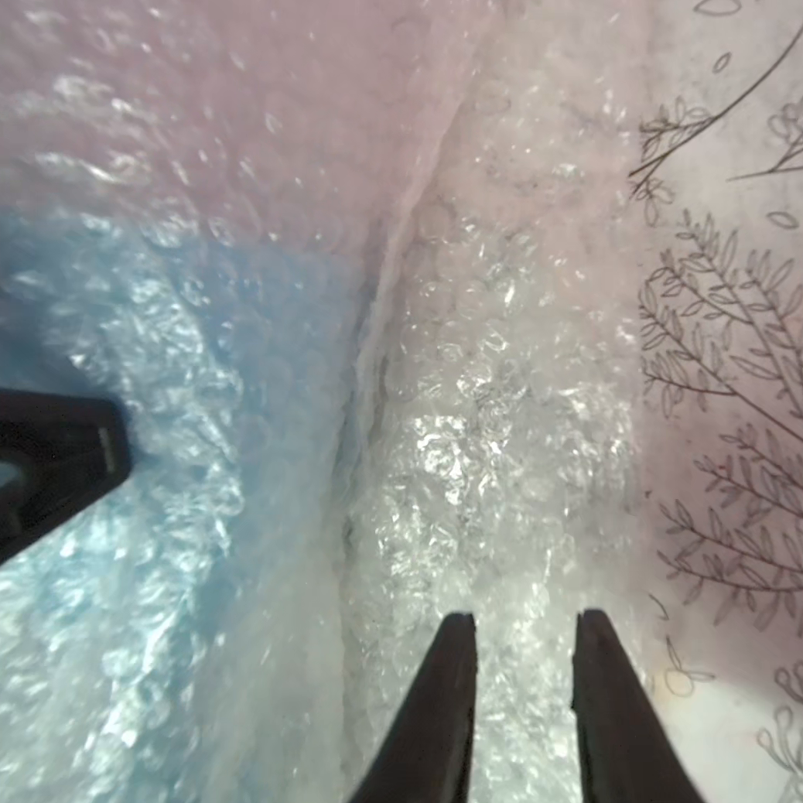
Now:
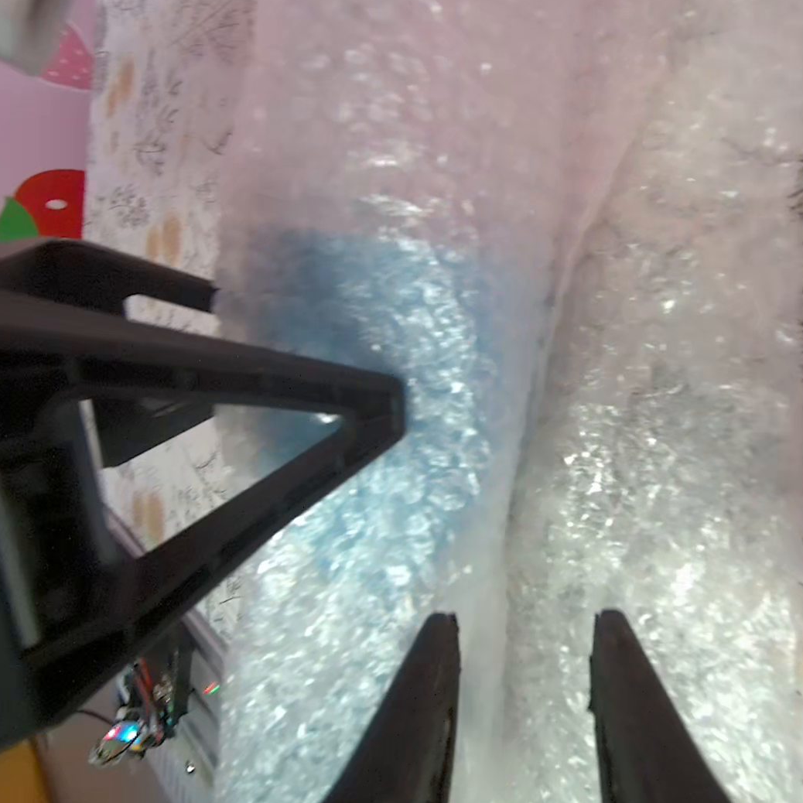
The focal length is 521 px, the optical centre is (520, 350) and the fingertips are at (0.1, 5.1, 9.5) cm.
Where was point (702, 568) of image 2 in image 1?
[552, 592]
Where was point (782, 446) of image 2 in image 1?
[629, 453]
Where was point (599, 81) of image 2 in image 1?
[420, 29]
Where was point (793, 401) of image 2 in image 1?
[637, 404]
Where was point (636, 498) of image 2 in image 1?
[482, 519]
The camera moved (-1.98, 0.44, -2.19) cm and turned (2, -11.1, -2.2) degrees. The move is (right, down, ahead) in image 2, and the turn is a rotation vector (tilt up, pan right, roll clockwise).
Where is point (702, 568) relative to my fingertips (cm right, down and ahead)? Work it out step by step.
Same point in image 1: (552, 592)
Lens distortion: small
With the camera's turn undone = (552, 592) rotated by (-2, 11.1, 2.2) degrees = (647, 625)
Parallax in y = 625 - 568 = 57 px
Pixels from centre = 625 - 350 = 275 px
Depth = (focal length · move down - pixels from centre · move ahead) / parallax = (521 · 0.44 - 275 · (-2.19)) / 57 = (229.24 - (-602.25)) / 57 = 831.49 / 57 = 14.6 cm
Right of the camera ≈ 5.1 cm
Down from the camera ≈ 5.7 cm
From the fingertips = (right, down, depth) - fingertips = (5.1, 5.7, 14.6) - (0.1, 5.1, 9.5) = (5.0, 0.6, 5.1) cm
Between the fingers? no
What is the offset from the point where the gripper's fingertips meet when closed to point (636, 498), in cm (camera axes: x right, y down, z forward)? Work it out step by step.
Same point in image 1: (482, 519)
Lens distortion: small
With the camera's turn undone = (482, 519) rotated by (-2, 11.1, 2.2) degrees = (576, 540)
Parallax in x = 576 - 636 = -60 px
Pixels from centre = 576 - 520 = 56 px
Depth = (focal length · move right - pixels from centre · move ahead) / parallax = (521 · (-1.98) - 56 · (-2.19)) / (-60) = (-1031.58 - (-122.64)) / (-60) = -908.94 / (-60) = 15.1 cm
Right of the camera ≈ 3.3 cm
Down from the camera ≈ 4.0 cm
From the fingertips = (right, down, depth) - fingertips = (3.3, 4.0, 15.1) - (0.1, 5.1, 9.5) = (3.2, -1.1, 5.6) cm
Between the fingers? no
